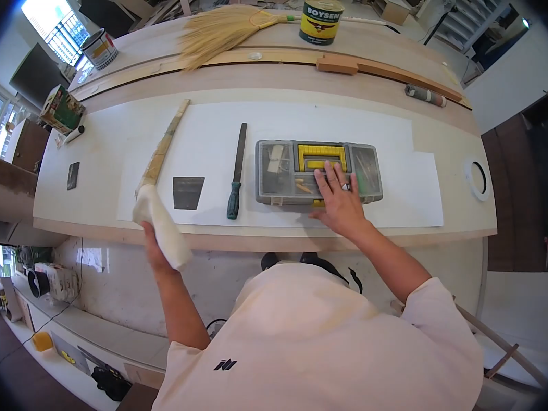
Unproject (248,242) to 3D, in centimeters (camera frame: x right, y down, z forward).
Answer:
(-7.2, 10.4, 59.4)

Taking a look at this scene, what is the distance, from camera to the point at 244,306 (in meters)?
0.335

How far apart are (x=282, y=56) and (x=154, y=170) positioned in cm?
63.6

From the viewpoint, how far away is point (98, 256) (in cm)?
128.2

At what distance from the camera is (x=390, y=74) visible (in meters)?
0.658

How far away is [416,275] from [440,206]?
0.464 meters

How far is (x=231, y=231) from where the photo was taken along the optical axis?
22.75 inches

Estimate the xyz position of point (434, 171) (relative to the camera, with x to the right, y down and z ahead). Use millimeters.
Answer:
(621, -132, 635)

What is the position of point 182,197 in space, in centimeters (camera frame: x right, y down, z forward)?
(-27.2, -2.4, 58.9)

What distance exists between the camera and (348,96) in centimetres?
66.9

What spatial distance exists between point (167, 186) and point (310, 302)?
53.4 centimetres

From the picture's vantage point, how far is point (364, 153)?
1.645 ft

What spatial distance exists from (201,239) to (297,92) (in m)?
0.570

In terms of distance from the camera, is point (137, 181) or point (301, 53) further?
point (301, 53)

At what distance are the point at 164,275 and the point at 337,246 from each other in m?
0.466

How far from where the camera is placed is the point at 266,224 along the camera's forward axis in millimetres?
583

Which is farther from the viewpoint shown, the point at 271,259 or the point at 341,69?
the point at 271,259

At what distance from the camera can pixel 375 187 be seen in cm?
49.1

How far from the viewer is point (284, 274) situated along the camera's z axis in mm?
389

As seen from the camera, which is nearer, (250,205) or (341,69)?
(250,205)

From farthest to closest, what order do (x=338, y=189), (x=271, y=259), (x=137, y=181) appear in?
(x=271, y=259)
(x=137, y=181)
(x=338, y=189)

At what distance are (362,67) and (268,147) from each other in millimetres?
569

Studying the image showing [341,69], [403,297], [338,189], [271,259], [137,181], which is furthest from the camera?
[271,259]
